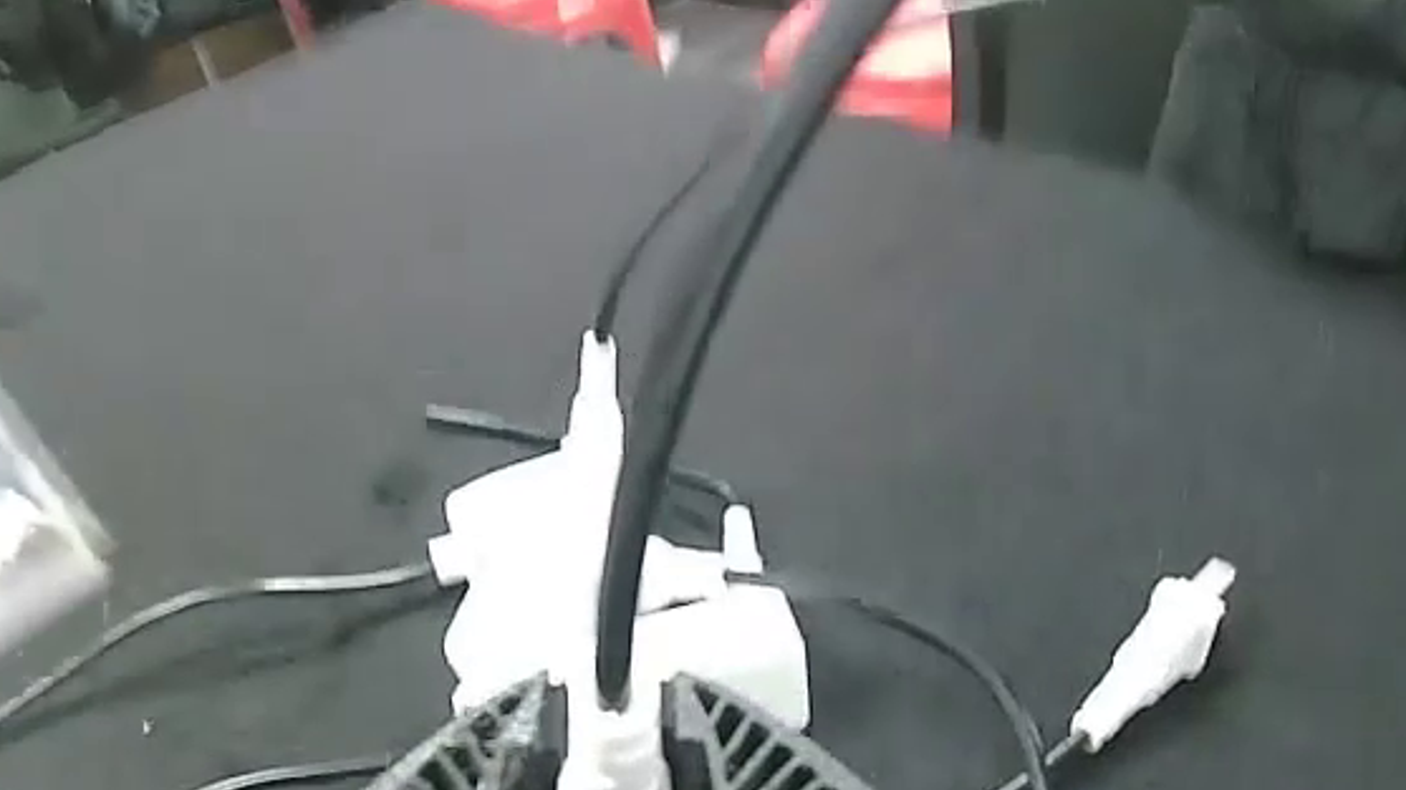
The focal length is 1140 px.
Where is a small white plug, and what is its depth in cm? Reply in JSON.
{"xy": [1167, 649], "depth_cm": 24.7}
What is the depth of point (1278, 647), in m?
0.264
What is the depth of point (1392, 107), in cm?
33.4
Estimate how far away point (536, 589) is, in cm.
26.8
